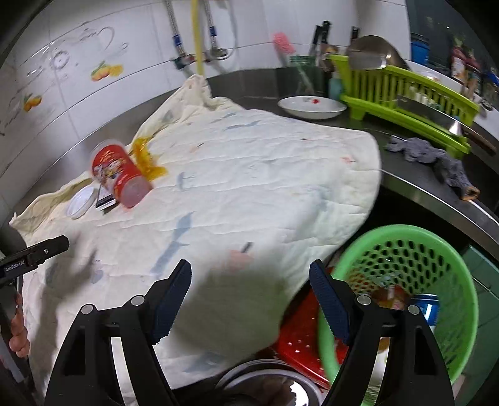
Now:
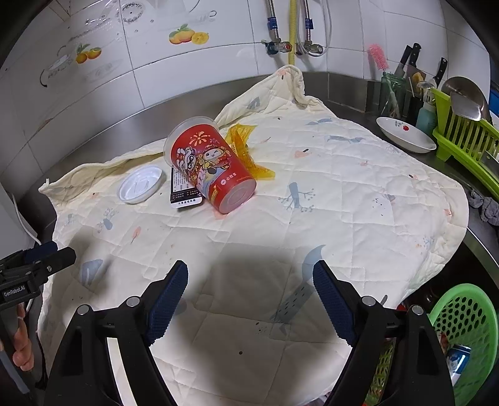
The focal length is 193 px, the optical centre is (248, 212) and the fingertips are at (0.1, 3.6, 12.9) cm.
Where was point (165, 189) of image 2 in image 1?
[96, 200]
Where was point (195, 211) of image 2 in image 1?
[113, 211]
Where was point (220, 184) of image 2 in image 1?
[118, 184]
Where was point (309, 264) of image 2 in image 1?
[179, 228]
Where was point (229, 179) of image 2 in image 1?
[123, 179]
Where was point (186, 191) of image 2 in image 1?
[106, 197]
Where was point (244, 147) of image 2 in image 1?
[144, 154]
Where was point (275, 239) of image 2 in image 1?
[159, 216]
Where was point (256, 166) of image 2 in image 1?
[156, 167]
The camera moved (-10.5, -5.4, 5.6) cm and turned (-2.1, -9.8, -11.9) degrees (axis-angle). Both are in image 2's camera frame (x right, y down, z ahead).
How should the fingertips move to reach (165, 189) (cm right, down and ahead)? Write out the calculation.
Same point in image 1: (96, 200)
Lens distortion: too large to triangulate
Estimated depth ≈ 29.7 cm
Right of the camera ≈ -13.9 cm
Down from the camera ≈ -3.9 cm
From the fingertips = (right, down, depth) − fingertips = (-13.9, -3.9, 29.7) − (0.1, 3.6, 12.9) = (-14.0, -7.5, 16.8) cm
Is that point where the fingertips would close? no
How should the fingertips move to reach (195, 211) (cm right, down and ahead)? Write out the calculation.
Same point in image 1: (113, 211)
Lens distortion: too large to triangulate
Estimated depth ≈ 25.0 cm
Right of the camera ≈ -7.2 cm
Down from the camera ≈ -0.1 cm
From the fingertips = (right, down, depth) − fingertips = (-7.2, -0.1, 25.0) − (0.1, 3.6, 12.9) = (-7.3, -3.7, 12.1) cm
Is that point where the fingertips would close? no
